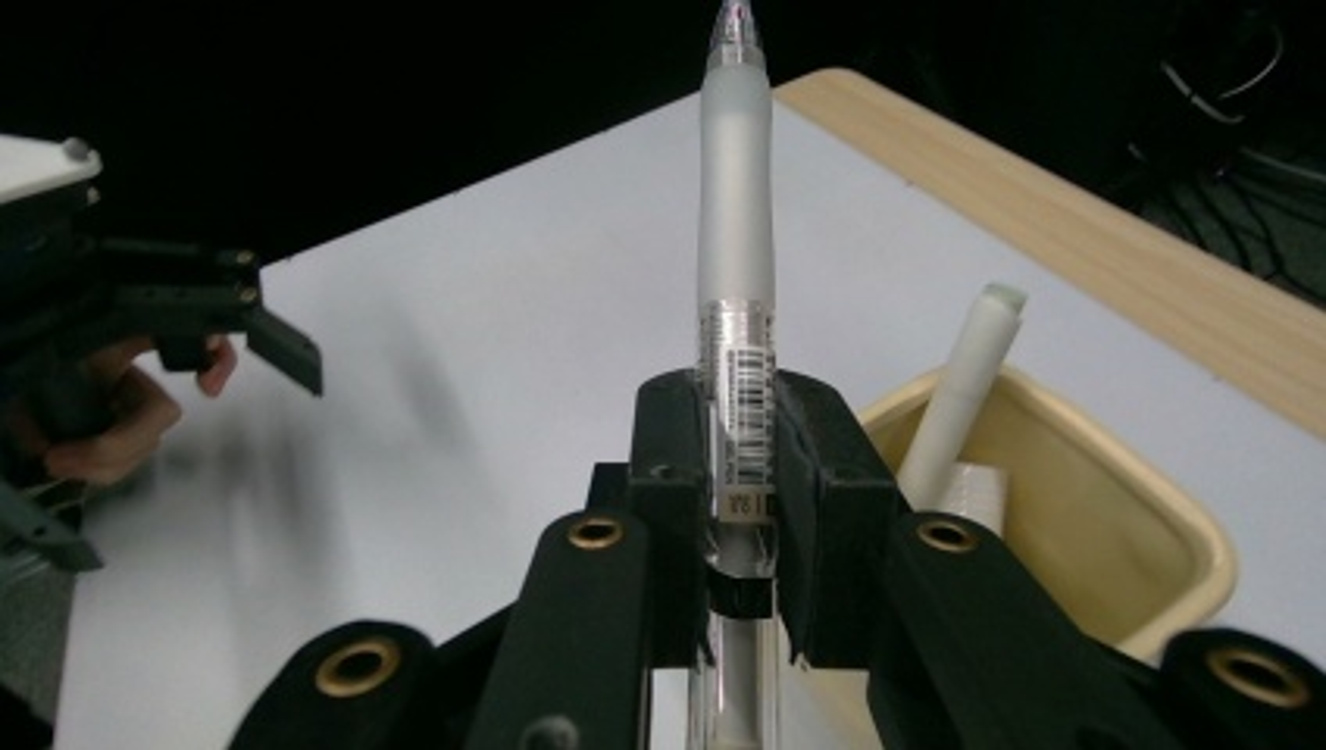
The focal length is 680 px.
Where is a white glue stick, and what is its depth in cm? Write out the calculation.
Pixel: (992, 323)
Edge pixels: (935, 385), (981, 405)
Span in pixels = sqrt((981 - 935)^2 + (405 - 385)^2) = 50 px
Actual span: about 1.2 cm
Depth = focal length * actual span / span in pixels = 680 * 1.2 / 50 = 16.3 cm
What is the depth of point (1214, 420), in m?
0.28
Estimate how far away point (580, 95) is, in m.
1.18
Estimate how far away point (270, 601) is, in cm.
30.2
